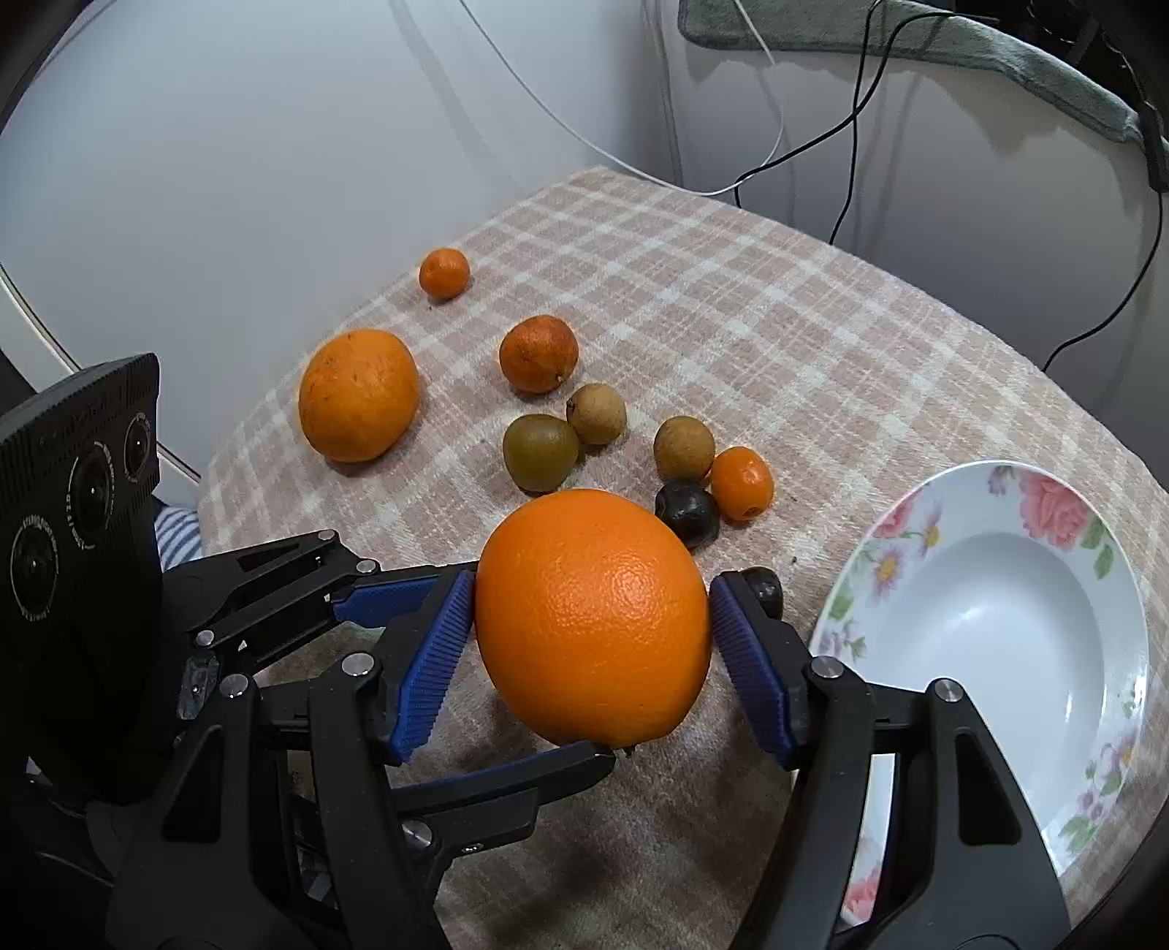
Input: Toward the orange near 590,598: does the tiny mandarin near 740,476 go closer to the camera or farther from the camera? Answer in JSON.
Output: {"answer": "closer"}
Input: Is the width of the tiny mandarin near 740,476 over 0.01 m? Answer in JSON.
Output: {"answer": true}
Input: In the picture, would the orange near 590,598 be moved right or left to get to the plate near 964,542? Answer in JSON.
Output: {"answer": "right"}
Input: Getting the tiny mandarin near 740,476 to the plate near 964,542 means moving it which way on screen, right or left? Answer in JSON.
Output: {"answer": "right"}
